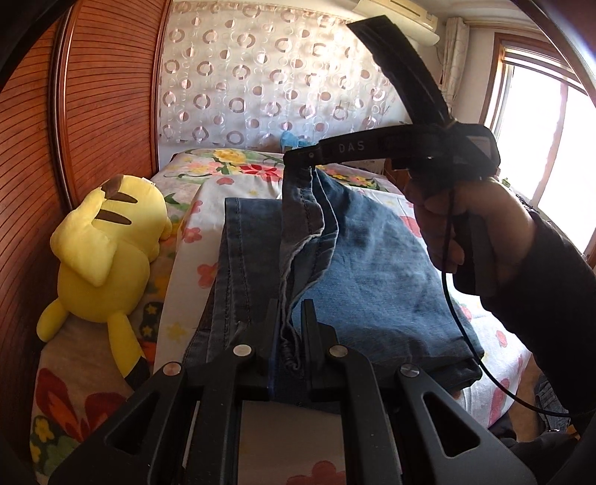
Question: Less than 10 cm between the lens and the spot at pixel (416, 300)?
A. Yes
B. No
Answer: B

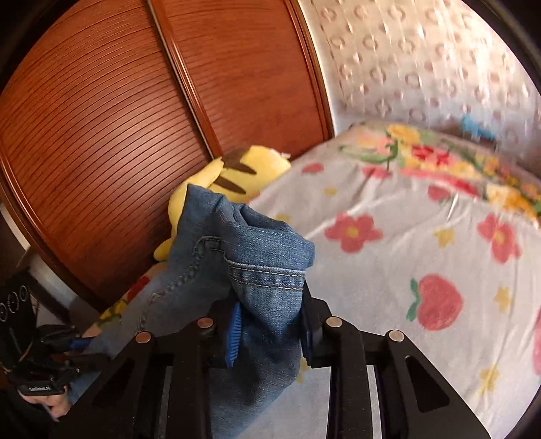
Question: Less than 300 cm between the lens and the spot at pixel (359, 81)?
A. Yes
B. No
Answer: A

